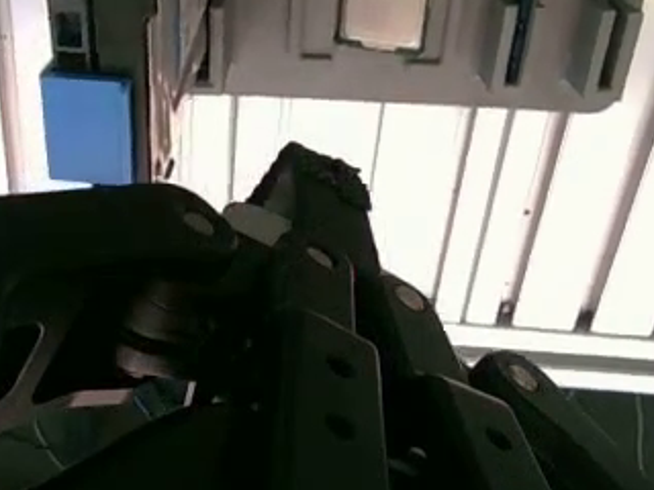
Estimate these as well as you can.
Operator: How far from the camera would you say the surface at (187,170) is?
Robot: The z-distance from the camera to the surface at (187,170) is 14.4 inches.
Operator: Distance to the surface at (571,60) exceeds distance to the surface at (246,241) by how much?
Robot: The depth of the surface at (571,60) exceeds that of the surface at (246,241) by 8.0 inches.
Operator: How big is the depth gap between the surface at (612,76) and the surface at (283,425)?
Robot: From the viewpoint, the surface at (612,76) is farther than the surface at (283,425) by approximately 9.2 inches.
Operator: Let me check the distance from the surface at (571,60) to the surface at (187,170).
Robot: The surface at (571,60) and the surface at (187,170) sit about 6.7 inches from each other.
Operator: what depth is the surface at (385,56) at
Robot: The surface at (385,56) lies at roughly 13.0 inches from the camera.
